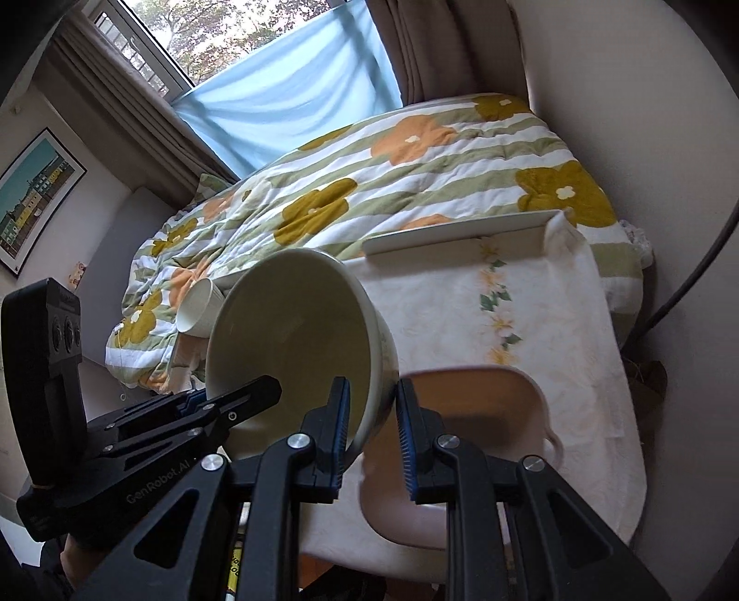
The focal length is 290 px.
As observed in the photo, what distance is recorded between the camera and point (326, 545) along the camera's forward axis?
22.8cm

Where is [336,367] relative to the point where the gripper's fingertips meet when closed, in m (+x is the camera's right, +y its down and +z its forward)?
(-0.020, -0.008, 0.028)

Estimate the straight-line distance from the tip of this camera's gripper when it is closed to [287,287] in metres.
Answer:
0.071

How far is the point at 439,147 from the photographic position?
0.746 metres

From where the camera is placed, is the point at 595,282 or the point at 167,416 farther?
the point at 595,282

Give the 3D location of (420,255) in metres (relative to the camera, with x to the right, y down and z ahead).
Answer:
(0.063, -0.077, 0.352)

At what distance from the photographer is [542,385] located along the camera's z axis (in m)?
0.229

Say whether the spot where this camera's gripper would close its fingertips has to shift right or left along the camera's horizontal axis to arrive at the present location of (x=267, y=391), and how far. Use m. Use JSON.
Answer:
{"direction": "left", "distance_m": 0.059}

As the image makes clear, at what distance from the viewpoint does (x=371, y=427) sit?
89 millimetres

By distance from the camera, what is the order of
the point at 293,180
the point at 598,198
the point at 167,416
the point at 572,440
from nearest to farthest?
1. the point at 167,416
2. the point at 572,440
3. the point at 598,198
4. the point at 293,180

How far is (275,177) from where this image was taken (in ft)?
3.298

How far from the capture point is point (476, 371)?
20.7cm

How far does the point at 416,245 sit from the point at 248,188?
1.030 m

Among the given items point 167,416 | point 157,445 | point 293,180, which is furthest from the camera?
point 293,180

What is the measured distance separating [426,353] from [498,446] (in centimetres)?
12.3

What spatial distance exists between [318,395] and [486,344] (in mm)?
187

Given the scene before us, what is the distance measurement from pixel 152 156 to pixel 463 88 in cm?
170.1

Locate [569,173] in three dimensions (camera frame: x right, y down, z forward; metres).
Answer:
(0.496, -0.354, 0.508)

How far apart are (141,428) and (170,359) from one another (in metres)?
0.390

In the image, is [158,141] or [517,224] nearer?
[517,224]

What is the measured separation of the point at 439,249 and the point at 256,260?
66.4cm

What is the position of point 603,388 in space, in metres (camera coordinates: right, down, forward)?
(0.208, 0.064, 0.182)

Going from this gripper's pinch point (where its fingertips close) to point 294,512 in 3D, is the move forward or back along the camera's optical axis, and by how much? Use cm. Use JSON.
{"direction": "back", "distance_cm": 7.3}

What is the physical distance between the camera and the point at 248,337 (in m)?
0.156

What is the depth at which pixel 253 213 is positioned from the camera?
98.7 centimetres

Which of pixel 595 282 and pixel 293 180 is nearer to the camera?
pixel 595 282

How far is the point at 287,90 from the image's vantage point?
1.048m
